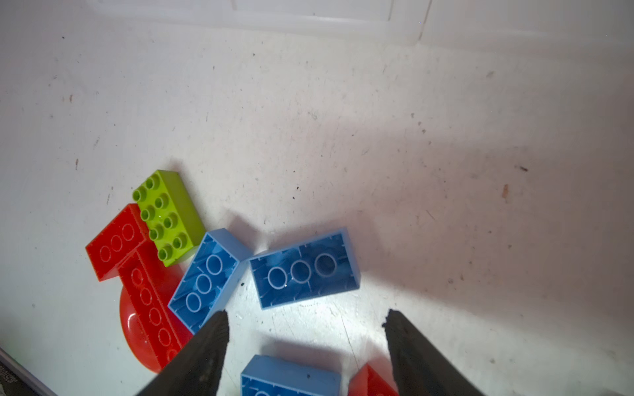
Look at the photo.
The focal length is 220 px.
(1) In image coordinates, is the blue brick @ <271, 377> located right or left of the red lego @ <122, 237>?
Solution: right
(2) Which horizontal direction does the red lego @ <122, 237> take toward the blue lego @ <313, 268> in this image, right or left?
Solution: right
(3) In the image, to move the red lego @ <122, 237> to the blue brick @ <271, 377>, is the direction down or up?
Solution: down
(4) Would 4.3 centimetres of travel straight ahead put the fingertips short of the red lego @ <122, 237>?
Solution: Yes.
